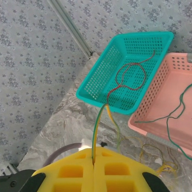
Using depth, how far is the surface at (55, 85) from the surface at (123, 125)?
About 45.0 cm.
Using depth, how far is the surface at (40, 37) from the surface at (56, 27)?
About 10.6 cm.
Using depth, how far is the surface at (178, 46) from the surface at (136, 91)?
About 24.3 cm.
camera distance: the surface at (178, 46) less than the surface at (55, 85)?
Yep.
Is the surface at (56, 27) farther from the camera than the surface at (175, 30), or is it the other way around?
The surface at (56, 27).
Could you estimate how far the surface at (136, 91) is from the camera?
About 60.4 cm.
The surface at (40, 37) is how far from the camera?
About 72.0 cm.
